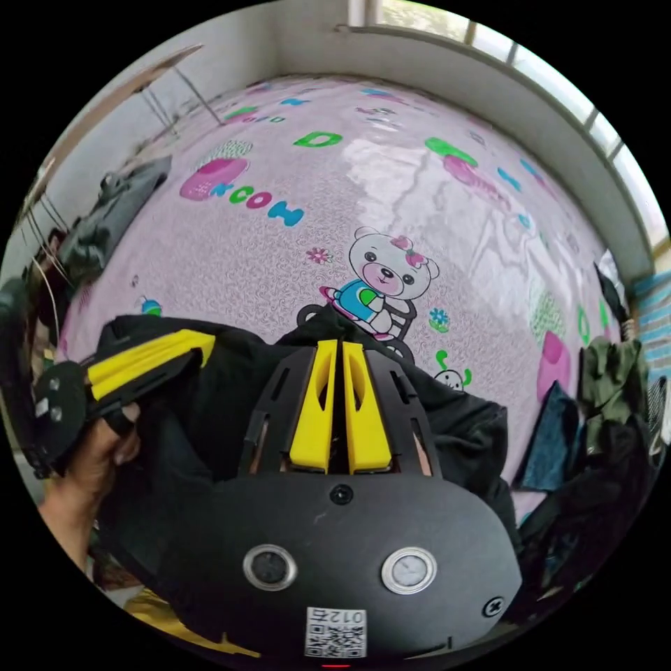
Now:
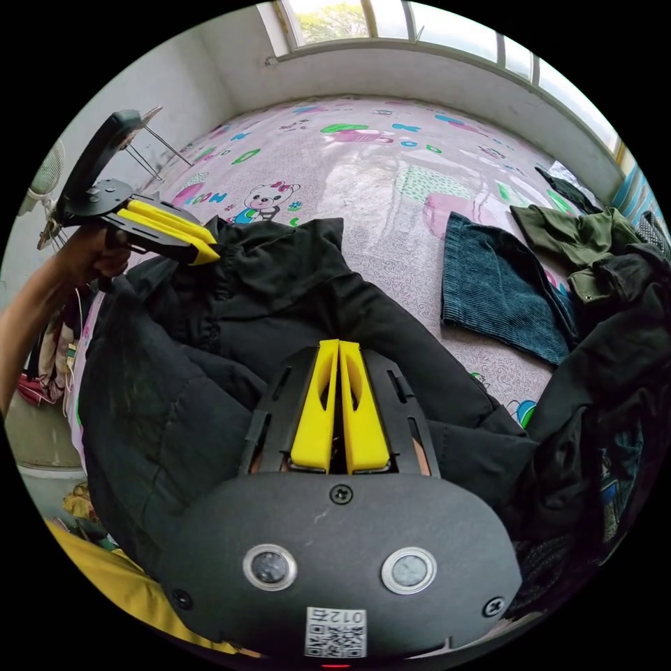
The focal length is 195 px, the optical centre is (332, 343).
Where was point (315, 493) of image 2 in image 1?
on the gripper
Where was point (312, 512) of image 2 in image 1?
on the gripper
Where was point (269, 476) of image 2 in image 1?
on the gripper
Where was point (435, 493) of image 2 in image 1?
on the gripper
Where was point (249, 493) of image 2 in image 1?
on the gripper
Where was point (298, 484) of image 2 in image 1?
on the gripper
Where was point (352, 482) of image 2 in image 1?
on the gripper
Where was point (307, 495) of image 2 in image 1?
on the gripper
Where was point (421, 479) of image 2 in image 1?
on the gripper
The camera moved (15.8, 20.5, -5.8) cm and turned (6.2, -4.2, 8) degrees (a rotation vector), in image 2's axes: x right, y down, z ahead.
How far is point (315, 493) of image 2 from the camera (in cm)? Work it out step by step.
Same point in image 1: it moves with the camera, so can't triangulate
Depth by eye ≈ 4.3 cm
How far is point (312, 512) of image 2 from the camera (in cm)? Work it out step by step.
Same point in image 1: it moves with the camera, so can't triangulate
Depth by eye ≈ 3.9 cm
